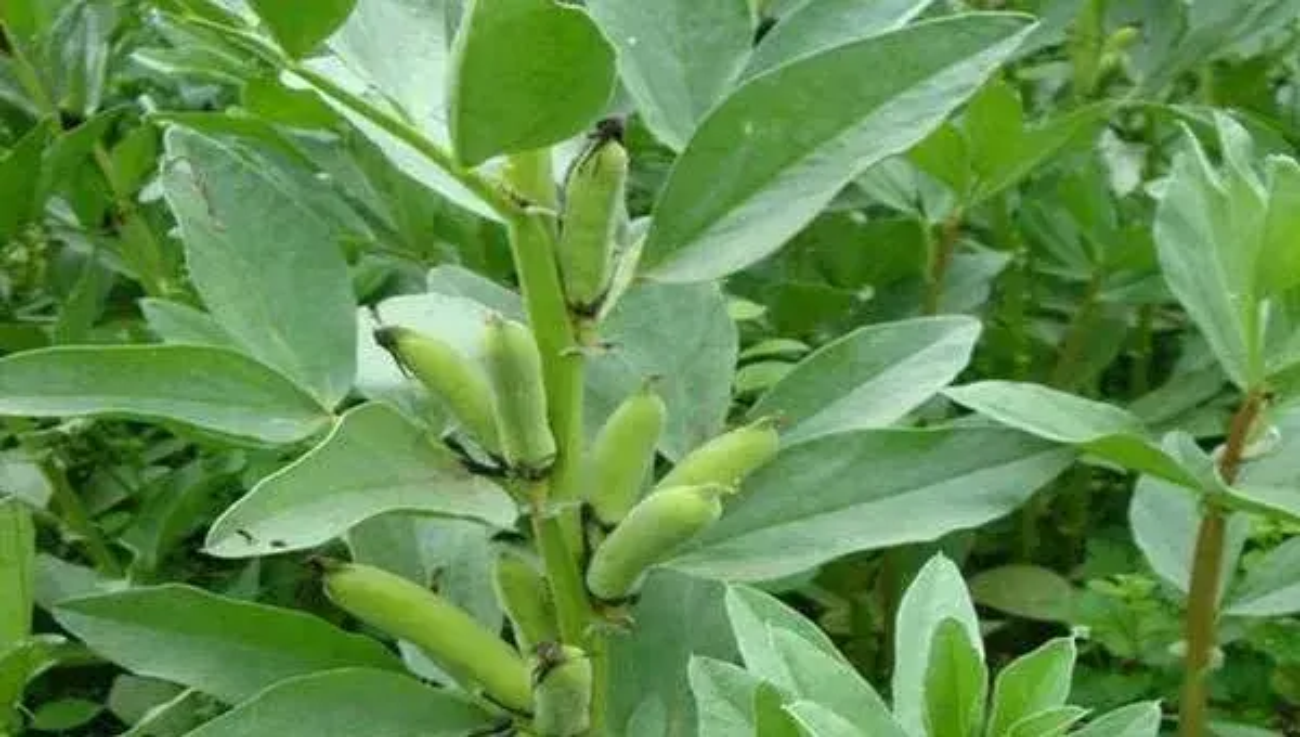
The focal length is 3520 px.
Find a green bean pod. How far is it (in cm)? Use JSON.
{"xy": [430, 629], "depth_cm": 82.1}
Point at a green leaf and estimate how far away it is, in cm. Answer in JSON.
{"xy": [876, 508], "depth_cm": 84.1}
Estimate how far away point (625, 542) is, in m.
0.801
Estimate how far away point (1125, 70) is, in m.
1.251
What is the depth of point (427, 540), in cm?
90.4
